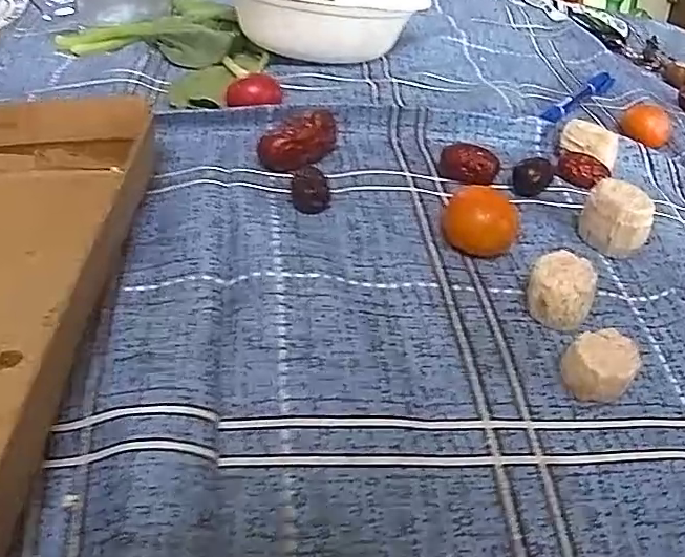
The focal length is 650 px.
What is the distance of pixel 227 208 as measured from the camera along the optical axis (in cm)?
29.9

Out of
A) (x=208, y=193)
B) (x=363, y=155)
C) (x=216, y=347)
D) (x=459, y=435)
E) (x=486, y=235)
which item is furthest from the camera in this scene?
(x=363, y=155)

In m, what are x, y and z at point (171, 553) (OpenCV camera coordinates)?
(-0.048, 0.077, 0.165)

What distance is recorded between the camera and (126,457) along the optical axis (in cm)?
18.8

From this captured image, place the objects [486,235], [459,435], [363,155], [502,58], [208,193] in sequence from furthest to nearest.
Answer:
1. [502,58]
2. [363,155]
3. [208,193]
4. [486,235]
5. [459,435]

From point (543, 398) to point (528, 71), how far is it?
32.5 centimetres

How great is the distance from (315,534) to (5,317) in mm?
152

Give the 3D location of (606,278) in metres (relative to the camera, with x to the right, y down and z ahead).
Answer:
(0.122, -0.003, 0.282)

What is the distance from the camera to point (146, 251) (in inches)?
10.83

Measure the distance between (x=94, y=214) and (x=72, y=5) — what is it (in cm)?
28.5

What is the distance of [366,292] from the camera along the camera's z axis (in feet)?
0.86

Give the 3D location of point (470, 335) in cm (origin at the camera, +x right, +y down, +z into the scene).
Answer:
(5.0, 2.1, 24.8)

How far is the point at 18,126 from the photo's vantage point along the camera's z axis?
0.999ft

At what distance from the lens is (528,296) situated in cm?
25.9

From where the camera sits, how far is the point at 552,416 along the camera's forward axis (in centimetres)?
21.9

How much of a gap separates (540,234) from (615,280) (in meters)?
0.04

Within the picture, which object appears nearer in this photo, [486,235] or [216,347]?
[216,347]

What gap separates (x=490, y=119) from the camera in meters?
0.36

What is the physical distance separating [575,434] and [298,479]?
0.327 feet

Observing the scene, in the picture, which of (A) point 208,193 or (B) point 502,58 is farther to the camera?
(B) point 502,58

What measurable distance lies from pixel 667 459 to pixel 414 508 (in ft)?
0.32

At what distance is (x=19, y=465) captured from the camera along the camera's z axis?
0.16m

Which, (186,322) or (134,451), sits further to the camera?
(186,322)
